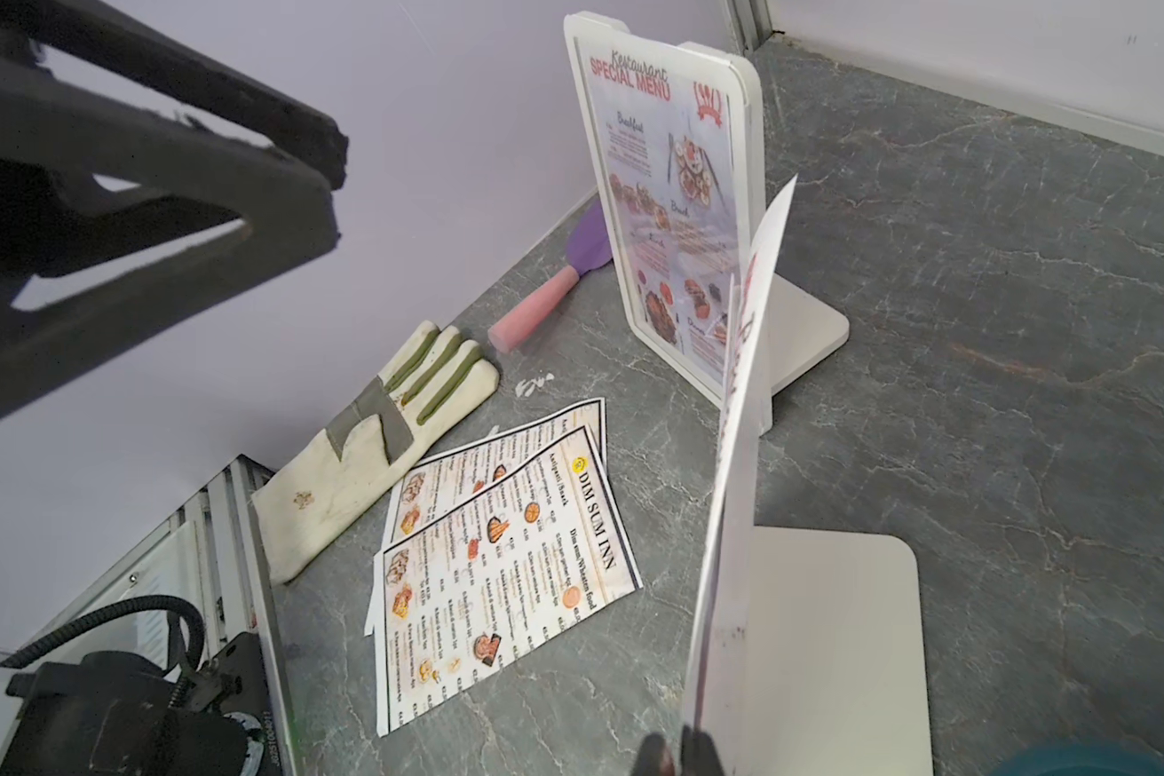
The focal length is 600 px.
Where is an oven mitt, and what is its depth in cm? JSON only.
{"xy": [436, 378], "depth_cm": 55.5}
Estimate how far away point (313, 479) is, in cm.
55.9
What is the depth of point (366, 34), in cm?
49.9
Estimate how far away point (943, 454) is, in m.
0.356
